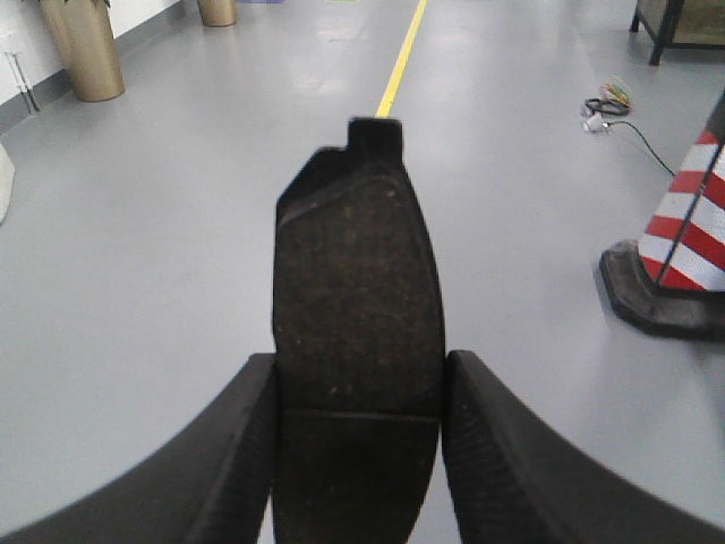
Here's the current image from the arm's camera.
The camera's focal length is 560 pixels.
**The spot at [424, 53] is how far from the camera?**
About 329.0 cm.

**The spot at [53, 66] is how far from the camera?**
About 275.2 cm.

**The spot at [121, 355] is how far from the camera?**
About 145.7 cm.

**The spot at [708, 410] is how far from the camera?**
About 129.6 cm.

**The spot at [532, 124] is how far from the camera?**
About 251.8 cm.

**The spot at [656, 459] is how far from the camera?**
About 120.3 cm.

